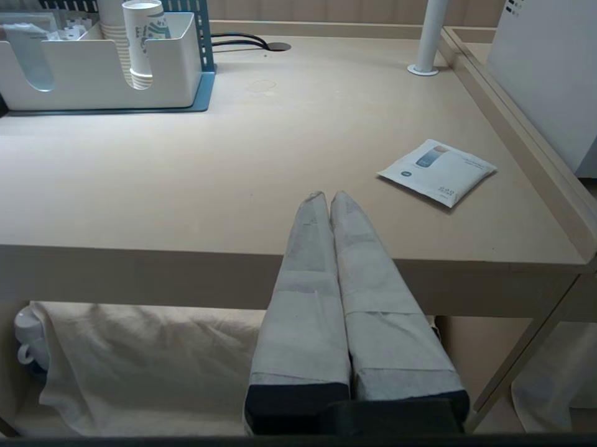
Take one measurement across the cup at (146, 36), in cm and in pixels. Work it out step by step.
Actual size: about 5.9 cm
Opposite edges: (127, 39), (170, 33)
Size in pixels = sqrt((170 - 127)^2 + (39 - 33)^2) = 43 px
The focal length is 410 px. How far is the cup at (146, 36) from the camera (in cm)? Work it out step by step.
Distance = focal length * actual size / size in pixels = 410 * 5.9 / 43 = 56.3 cm
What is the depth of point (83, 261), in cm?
42.7
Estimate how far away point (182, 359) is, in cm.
74.9
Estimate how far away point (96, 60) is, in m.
0.57
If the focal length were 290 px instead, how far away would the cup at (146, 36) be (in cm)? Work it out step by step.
Distance = focal length * actual size / size in pixels = 290 * 5.9 / 43 = 39.8 cm
